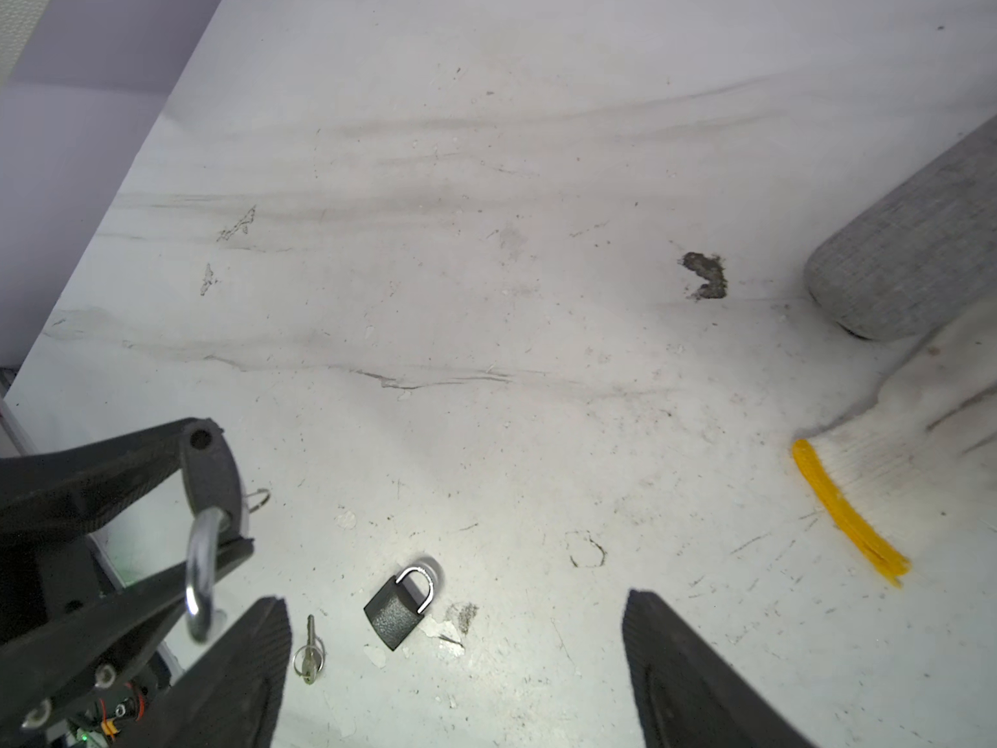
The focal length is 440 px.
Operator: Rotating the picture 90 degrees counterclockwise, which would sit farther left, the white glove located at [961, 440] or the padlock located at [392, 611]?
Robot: The white glove.
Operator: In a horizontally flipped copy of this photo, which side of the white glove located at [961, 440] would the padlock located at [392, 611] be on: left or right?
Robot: Right.
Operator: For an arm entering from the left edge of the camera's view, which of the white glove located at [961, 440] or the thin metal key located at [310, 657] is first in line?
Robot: The thin metal key.
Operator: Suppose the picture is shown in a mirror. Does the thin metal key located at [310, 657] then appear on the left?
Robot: No.
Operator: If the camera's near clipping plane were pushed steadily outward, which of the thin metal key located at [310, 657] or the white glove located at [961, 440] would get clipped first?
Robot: The white glove.
